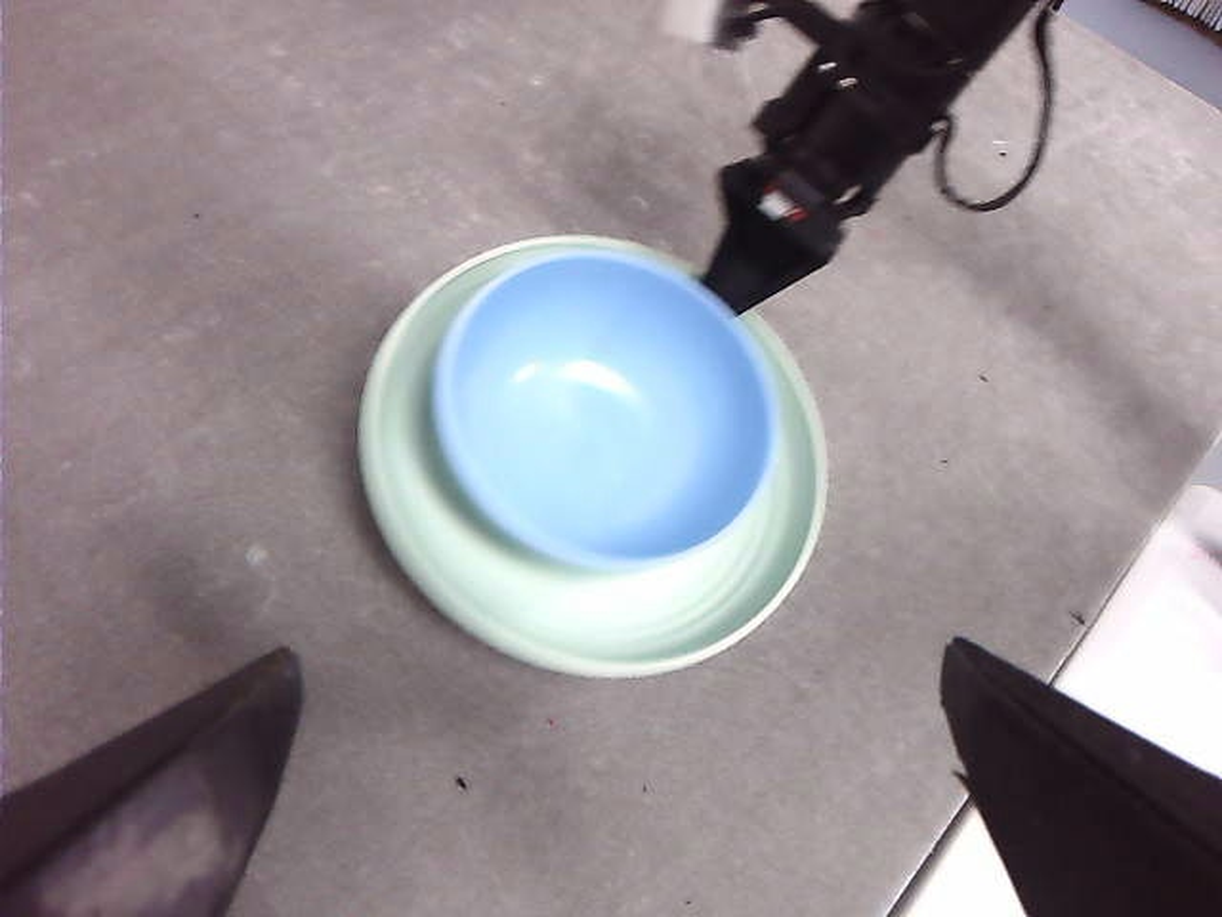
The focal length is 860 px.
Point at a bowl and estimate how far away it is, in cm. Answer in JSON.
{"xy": [604, 400], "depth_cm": 41.9}
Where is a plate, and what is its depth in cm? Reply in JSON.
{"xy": [655, 619], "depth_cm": 37.2}
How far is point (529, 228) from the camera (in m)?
0.542
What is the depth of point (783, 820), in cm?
36.1
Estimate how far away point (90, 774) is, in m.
0.087
